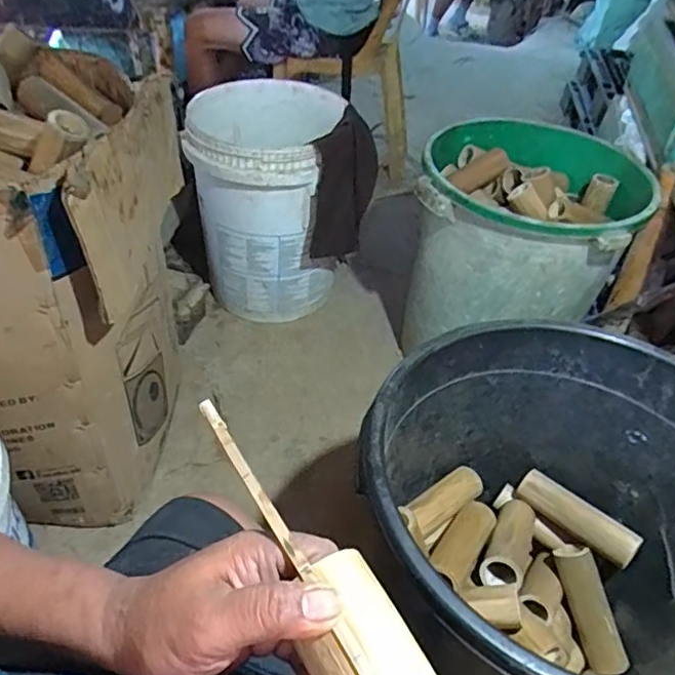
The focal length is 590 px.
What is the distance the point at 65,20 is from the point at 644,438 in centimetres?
172.4

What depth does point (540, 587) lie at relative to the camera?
0.92 metres

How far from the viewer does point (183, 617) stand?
10.12 inches

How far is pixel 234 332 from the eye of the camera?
5.127 ft

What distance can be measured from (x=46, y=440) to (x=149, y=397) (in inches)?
8.13

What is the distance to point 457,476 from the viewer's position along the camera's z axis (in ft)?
3.07

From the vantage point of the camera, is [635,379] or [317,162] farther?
[317,162]

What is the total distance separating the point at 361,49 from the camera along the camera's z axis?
6.428 ft

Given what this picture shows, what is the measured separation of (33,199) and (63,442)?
16.80 inches

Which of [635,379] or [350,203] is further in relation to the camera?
[350,203]

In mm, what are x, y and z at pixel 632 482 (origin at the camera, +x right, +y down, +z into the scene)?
(433, 214, 876)

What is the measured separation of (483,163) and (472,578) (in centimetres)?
85.1

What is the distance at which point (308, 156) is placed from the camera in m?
1.29

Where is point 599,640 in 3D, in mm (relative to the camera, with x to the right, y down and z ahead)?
(393, 456, 882)

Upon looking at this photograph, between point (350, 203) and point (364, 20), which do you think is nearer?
point (350, 203)

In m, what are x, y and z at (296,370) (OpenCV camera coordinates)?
(-0.104, 0.085, 1.482)

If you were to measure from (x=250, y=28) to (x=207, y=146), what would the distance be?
0.75 metres

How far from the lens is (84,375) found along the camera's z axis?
0.88 m

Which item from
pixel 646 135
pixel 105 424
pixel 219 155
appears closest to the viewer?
pixel 105 424

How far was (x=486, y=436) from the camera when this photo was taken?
0.93 m

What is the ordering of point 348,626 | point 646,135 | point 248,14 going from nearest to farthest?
point 348,626 → point 646,135 → point 248,14

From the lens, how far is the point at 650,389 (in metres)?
0.80

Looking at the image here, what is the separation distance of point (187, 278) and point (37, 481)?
702 millimetres
